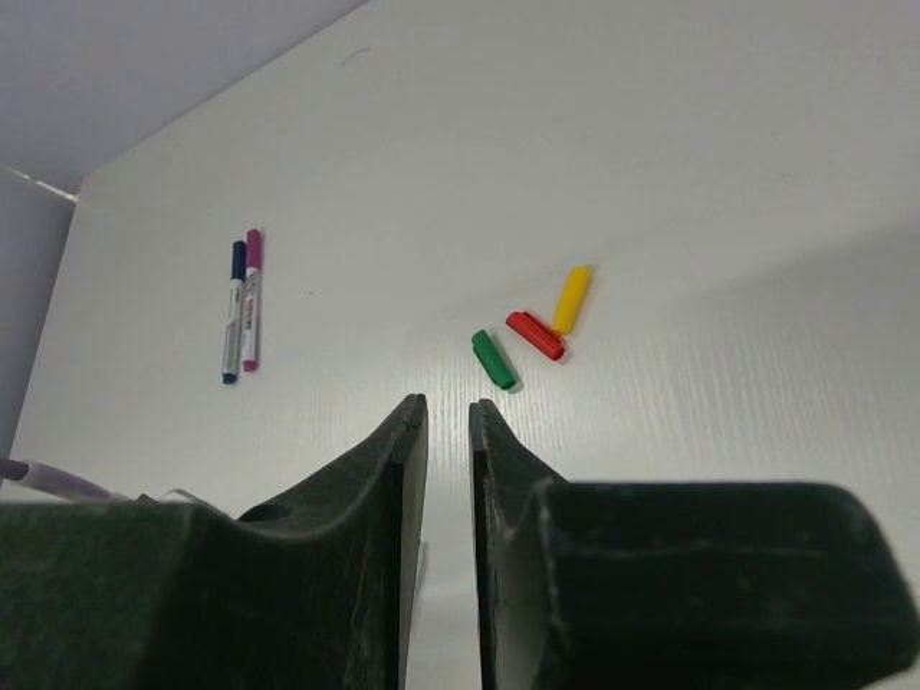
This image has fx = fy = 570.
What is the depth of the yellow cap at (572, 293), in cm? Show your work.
Real span: about 4.3 cm
Edges: (559, 333), (582, 267)
Apparent span = sqrt((582 - 559)^2 + (333 - 267)^2) = 70 px
Depth = focal length * real span / apparent span = 570 * 4.3 / 70 = 35.0 cm
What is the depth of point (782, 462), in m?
0.263
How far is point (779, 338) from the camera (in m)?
0.281
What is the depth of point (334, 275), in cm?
46.4
